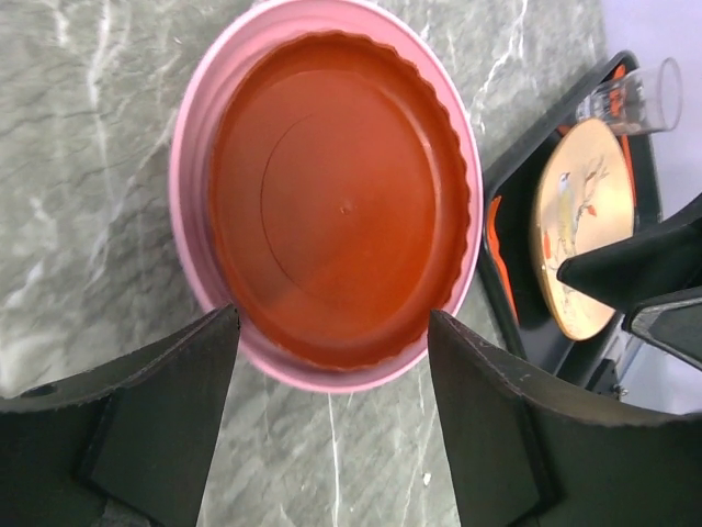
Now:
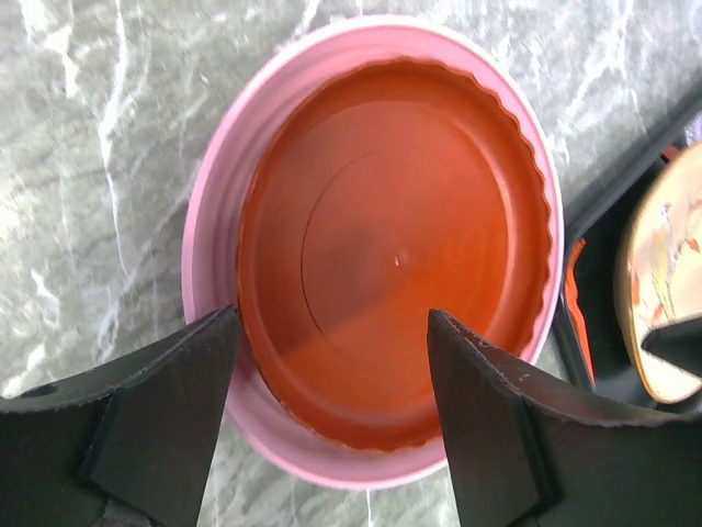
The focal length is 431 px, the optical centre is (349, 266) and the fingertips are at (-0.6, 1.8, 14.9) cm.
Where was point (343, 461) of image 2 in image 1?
[309, 372]
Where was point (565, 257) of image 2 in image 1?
[485, 210]
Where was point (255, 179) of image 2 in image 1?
[217, 135]
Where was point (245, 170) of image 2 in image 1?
[212, 122]
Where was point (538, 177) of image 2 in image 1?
[454, 136]
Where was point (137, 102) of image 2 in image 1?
[120, 55]
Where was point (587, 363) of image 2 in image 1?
[511, 305]
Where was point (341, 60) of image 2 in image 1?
[286, 30]
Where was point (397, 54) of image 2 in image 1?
[332, 28]
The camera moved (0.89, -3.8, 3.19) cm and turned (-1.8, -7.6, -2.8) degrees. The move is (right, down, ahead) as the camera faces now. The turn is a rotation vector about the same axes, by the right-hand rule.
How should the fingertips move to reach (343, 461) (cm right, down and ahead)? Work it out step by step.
Match in image 1: (309, 372)
Lens distortion: small
Corrected for the turn = (309, 372) rotated by (1.8, 7.6, 2.8) degrees = (362, 357)
Disparity in y = 357 − 461 = -104 px
Pixels from centre = 357 − 266 = 91 px
Depth = (focal length × move down − pixels from centre × move ahead) / disparity = (431 × (-3.8) − 91 × 3.19) / (-104) = (-1637.8 − 290.29) / (-104) = -1928.09 / (-104) = 18.5 cm
Right of the camera = (x − centre x) × depth / focal length = (343 − 349) × 18.5 / 431 = -0.3 cm
Down from the camera = (y − centre y) × depth / focal length = (461 − 266) × 18.5 / 431 = 8.4 cm
From the fingertips = (right, down, depth) − fingertips = (-0.3, 8.4, 18.5) − (-0.6, 1.8, 14.9) = (0.3, 6.6, 3.6) cm
If I closed now, would that point be between the fingertips? no
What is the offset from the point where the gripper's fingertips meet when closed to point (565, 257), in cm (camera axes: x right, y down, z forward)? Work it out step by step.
Match in image 1: (485, 210)
Lens distortion: small
Corrected for the turn = (485, 210) rotated by (1.8, 7.6, 2.8) degrees = (555, 201)
Disparity in y = 201 − 257 = -56 px
Pixels from centre = 201 − 266 = -65 px
Depth = (focal length × move down − pixels from centre × move ahead) / disparity = (431 × (-3.8) − (-65) × 3.19) / (-56) = (-1637.8 − (-207.35)) / (-56) = -1430.45 / (-56) = 25.5 cm
Right of the camera = (x − centre x) × depth / focal length = (565 − 349) × 25.5 / 431 = 12.8 cm
Down from the camera = (y − centre y) × depth / focal length = (257 − 266) × 25.5 / 431 = -0.5 cm
From the fingertips = (right, down, depth) − fingertips = (12.8, -0.5, 25.5) − (-0.6, 1.8, 14.9) = (13.4, -2.3, 10.6) cm
If I closed now, would that point be between the fingertips? no
